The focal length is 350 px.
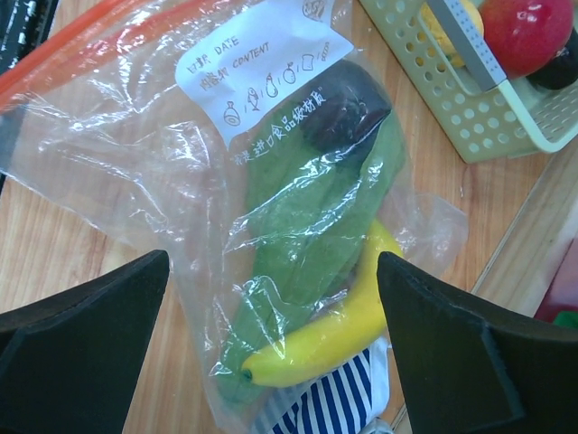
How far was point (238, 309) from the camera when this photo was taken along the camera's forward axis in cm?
20.1

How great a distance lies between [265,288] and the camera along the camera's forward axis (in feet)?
0.676

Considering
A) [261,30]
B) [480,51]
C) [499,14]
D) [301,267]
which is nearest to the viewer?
[261,30]

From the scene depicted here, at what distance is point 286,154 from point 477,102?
16.9 centimetres

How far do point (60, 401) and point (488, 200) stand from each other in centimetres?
35.7

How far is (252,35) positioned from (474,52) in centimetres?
15.9

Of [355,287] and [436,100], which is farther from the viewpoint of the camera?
[436,100]

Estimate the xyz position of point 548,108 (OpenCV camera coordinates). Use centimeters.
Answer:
(24.9, -10.1, 33.0)

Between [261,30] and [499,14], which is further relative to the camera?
[499,14]

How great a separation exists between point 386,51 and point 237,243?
231mm

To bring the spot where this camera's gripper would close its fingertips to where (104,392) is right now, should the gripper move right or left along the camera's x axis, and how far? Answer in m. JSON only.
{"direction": "left", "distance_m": 0.045}

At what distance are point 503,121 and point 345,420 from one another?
24.4cm

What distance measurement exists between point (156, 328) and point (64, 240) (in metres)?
0.085

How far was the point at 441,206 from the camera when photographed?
0.314 m

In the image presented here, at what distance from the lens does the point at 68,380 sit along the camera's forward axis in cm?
8.2

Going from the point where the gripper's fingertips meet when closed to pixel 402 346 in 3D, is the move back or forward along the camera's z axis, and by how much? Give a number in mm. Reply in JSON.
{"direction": "back", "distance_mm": 29}

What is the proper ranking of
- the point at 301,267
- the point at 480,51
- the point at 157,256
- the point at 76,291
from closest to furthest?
the point at 76,291
the point at 157,256
the point at 301,267
the point at 480,51

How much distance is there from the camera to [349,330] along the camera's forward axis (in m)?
0.211

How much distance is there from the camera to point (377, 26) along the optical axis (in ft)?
1.030

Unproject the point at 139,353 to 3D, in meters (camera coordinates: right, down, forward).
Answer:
(-0.051, 0.048, 0.122)

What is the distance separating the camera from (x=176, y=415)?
0.783 ft

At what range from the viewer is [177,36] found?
19.4 centimetres

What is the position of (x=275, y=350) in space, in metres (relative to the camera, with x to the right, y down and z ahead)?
(-0.006, 0.075, 0.193)

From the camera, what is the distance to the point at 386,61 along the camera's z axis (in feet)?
1.036

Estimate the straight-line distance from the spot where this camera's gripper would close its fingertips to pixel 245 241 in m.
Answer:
0.067

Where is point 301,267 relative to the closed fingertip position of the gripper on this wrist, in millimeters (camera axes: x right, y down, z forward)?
(15, 12, 64)

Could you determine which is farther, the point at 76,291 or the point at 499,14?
the point at 499,14
